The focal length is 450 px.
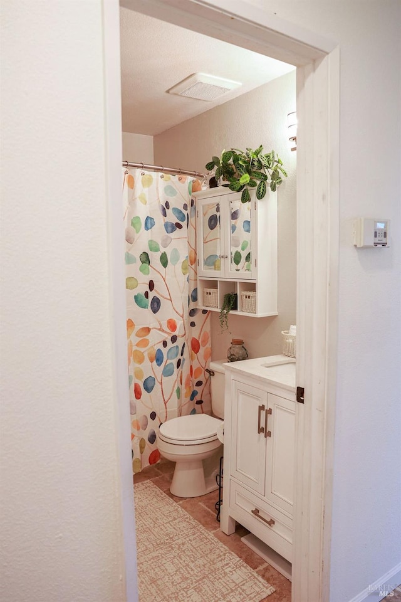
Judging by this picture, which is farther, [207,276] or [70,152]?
[207,276]

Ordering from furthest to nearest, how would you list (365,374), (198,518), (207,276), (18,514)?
(207,276) → (198,518) → (365,374) → (18,514)

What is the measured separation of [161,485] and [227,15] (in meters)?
2.47

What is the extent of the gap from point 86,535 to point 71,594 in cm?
14

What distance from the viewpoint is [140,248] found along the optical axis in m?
2.78

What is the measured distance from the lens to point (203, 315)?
3.13m

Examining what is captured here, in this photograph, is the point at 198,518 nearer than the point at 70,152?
No

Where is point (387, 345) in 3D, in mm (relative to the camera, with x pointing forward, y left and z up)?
(1718, -722, -173)

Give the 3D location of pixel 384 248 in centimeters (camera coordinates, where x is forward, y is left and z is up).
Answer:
(167, -69, 20)

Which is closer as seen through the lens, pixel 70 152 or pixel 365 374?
pixel 70 152

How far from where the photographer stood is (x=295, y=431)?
163 cm

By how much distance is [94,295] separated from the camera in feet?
3.37

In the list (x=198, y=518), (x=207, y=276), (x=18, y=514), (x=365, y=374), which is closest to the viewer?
(x=18, y=514)

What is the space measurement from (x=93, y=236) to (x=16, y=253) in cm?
17

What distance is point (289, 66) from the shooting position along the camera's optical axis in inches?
93.1

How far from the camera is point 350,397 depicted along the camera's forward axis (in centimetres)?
160

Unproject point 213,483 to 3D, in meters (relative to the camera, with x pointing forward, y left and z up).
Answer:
(2.70, -0.08, -1.11)

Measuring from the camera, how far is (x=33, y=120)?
0.93 metres

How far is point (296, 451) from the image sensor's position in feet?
5.24

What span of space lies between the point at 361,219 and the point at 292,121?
1.08 metres

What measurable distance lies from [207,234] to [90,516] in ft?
6.86

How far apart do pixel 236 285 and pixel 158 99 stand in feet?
4.21

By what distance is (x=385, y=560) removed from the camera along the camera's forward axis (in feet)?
5.96
